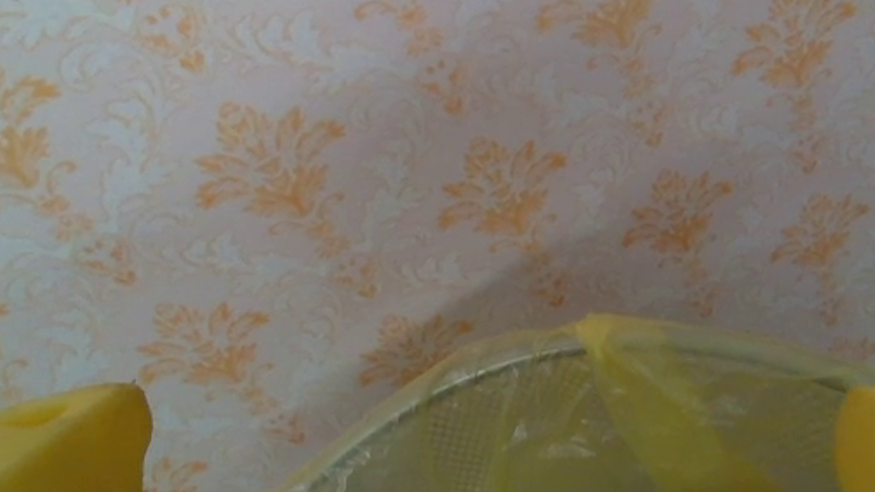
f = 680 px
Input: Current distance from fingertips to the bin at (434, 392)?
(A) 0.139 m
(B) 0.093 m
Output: (A)
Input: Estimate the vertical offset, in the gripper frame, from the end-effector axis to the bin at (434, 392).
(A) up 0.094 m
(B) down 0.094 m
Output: (B)
